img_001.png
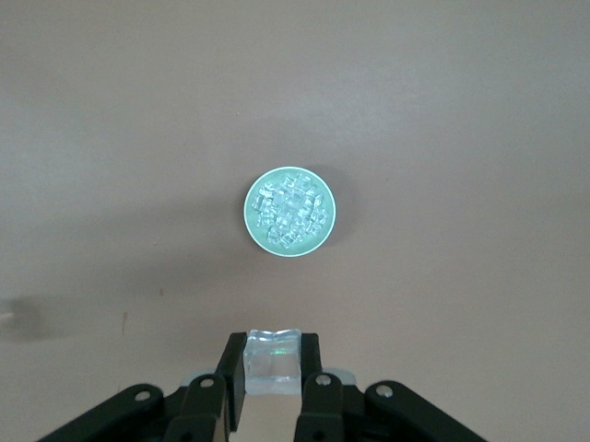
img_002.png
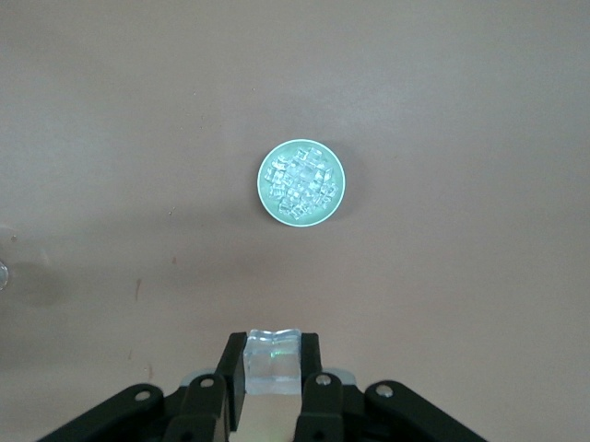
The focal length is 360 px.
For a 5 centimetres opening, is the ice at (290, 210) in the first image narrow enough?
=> no
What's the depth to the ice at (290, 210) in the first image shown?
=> In camera coordinates, the ice at (290, 210) in the first image shown has a depth of 54.5 centimetres.
